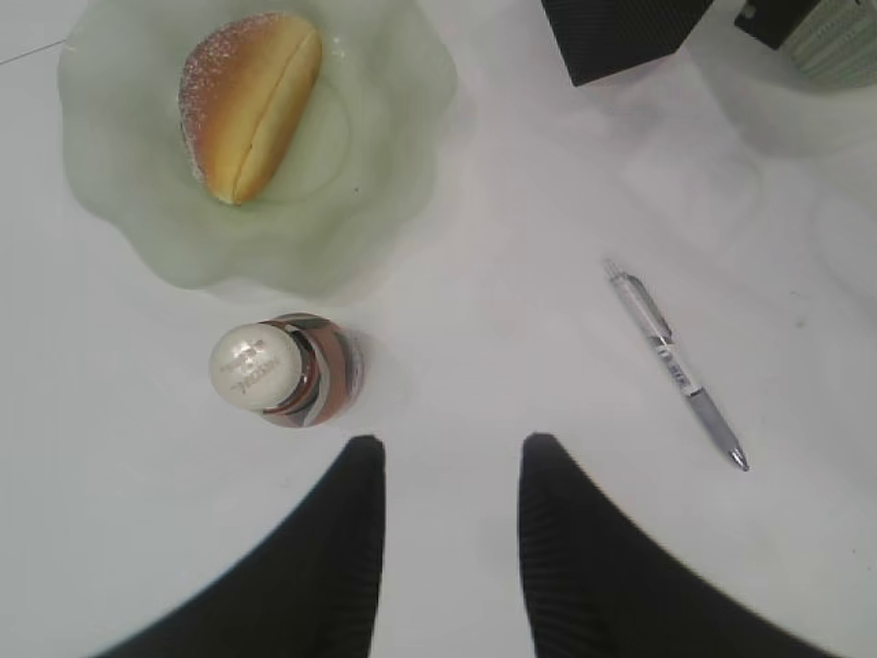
the bottle at x=291, y=369 distance along gripper axis - 0.126 metres
the bottle at x=291, y=369 side relative to gripper (left/right) - left
